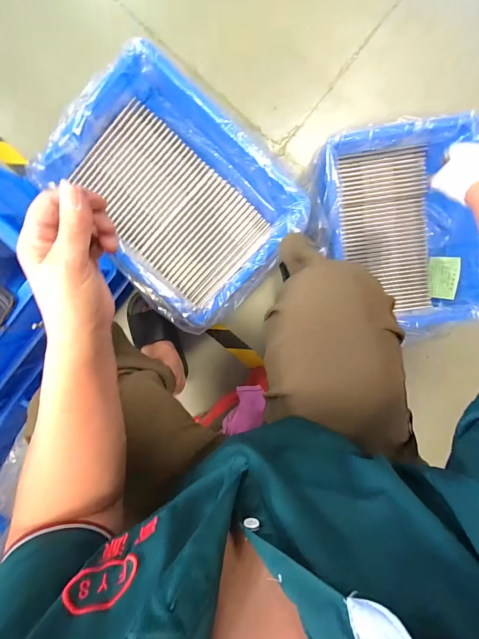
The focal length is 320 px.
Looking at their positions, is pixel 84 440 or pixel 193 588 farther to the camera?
pixel 84 440

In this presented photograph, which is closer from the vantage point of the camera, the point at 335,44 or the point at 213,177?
the point at 213,177

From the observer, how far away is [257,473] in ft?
0.828

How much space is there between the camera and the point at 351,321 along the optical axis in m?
0.309

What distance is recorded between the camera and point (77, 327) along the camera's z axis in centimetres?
25.2

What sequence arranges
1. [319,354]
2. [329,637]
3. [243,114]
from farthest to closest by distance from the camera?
[243,114] → [319,354] → [329,637]

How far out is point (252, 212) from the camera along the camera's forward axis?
1.984 ft

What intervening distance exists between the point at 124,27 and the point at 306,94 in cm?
72.3

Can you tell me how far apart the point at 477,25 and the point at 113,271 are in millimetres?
940

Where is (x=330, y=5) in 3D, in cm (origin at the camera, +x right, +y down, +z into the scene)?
(22.1, -76.0, 75.8)

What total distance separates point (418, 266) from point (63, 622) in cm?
83.7

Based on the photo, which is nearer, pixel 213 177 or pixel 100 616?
pixel 100 616

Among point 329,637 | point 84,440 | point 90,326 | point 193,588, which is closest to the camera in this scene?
point 329,637

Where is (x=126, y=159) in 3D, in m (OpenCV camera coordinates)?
(-0.213, -0.302, 0.585)

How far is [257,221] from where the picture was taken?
604mm

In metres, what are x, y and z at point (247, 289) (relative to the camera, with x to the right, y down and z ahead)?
(0.016, -0.060, 0.621)

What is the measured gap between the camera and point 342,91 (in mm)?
701

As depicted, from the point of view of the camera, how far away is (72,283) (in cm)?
23.5

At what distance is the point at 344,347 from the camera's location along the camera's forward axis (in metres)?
0.319

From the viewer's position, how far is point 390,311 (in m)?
0.337

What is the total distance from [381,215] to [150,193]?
0.513m

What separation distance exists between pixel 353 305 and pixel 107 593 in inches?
11.43

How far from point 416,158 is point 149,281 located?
63.1 cm
